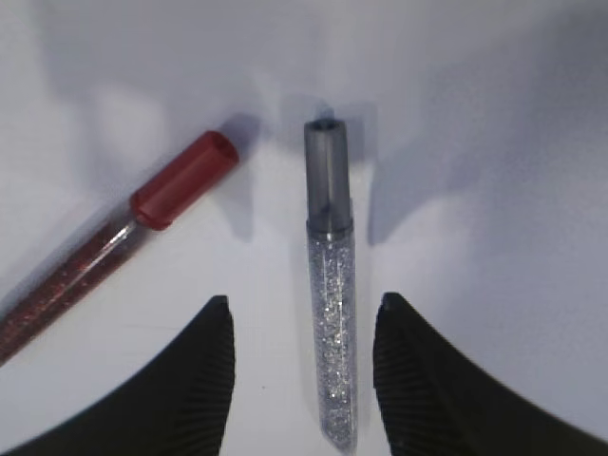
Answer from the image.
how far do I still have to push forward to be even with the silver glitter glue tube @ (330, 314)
I'd say 0.020 metres.
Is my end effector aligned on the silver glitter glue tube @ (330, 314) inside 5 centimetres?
yep
